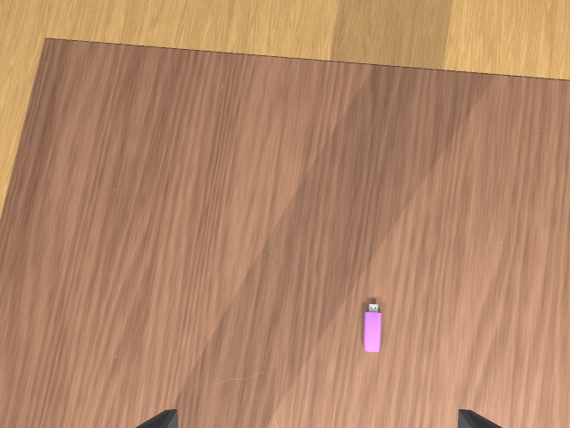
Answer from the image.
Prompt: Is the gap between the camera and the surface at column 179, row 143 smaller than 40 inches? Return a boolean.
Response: True

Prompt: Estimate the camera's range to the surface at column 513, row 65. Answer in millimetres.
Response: 1354 millimetres

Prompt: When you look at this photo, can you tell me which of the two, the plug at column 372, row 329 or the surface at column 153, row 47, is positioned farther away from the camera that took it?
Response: The surface at column 153, row 47

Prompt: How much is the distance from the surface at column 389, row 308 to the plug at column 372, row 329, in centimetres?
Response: 2.5 centimetres

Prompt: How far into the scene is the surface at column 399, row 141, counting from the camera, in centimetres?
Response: 46.5 centimetres

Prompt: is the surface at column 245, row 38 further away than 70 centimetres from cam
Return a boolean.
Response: True

